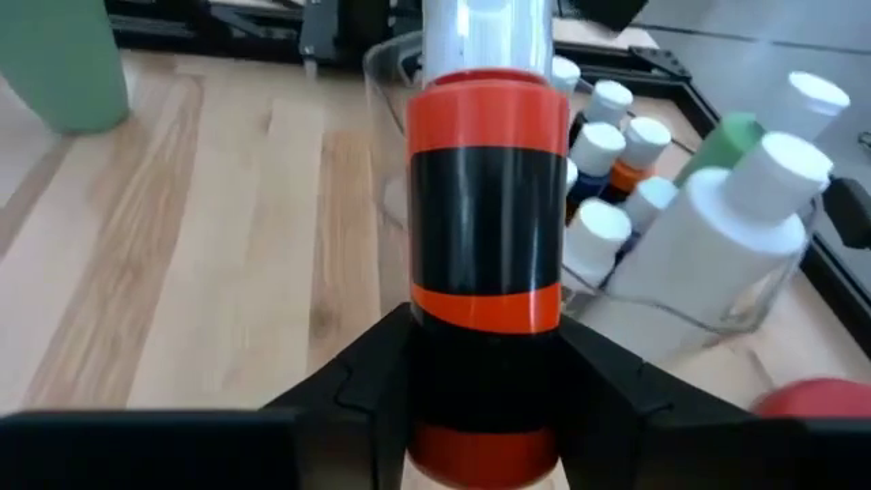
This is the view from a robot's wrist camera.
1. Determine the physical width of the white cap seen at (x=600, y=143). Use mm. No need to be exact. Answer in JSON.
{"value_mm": 24}
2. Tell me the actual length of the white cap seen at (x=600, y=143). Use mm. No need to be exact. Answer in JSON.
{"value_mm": 35}
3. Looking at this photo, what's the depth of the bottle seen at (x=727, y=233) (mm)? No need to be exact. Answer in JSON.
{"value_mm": 169}
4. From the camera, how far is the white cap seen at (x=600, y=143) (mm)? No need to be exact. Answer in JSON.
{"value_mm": 257}
